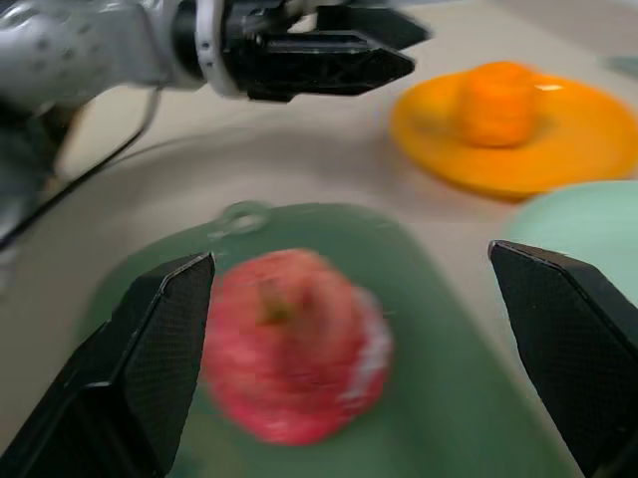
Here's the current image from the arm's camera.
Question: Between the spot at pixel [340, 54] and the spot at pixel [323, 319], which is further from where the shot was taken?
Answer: spot at pixel [340, 54]

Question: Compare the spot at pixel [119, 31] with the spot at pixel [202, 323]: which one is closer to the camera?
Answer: spot at pixel [202, 323]

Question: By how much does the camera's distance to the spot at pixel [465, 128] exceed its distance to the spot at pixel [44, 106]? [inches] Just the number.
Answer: 2.9

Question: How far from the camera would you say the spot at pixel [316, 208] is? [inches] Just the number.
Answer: 11.2

